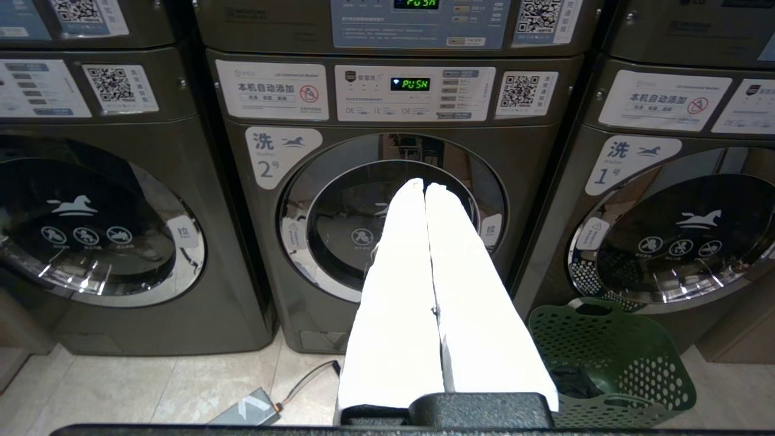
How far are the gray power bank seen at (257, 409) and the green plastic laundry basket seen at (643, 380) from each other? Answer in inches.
43.8 inches
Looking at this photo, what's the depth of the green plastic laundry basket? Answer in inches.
44.2 inches
